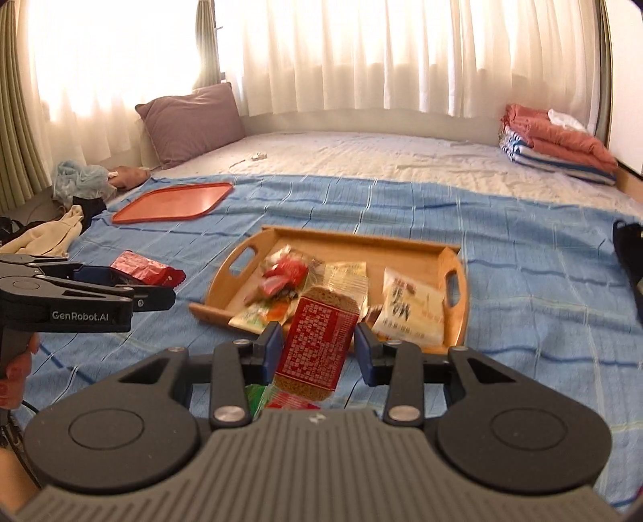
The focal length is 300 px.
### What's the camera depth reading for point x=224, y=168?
1.12 m

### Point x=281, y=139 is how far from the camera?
1.51 m

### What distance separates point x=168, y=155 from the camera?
1.29 m

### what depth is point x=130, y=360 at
0.32 m

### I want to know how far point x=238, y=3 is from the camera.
1.28 m

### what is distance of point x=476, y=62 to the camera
1.11 m

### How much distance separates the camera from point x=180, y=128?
1.29 m

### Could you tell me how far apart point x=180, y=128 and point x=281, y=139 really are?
0.54 m

